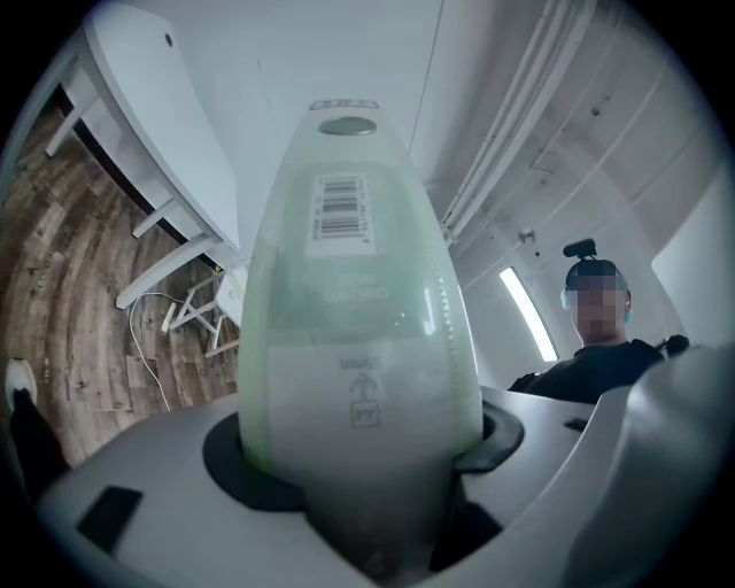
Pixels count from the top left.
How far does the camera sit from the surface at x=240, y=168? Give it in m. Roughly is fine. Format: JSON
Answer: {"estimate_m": 0.8}
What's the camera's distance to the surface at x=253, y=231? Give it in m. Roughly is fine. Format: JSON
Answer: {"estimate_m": 1.3}
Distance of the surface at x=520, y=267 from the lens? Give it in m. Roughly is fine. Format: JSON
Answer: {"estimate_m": 1.8}
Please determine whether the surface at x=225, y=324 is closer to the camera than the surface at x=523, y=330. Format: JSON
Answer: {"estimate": true}
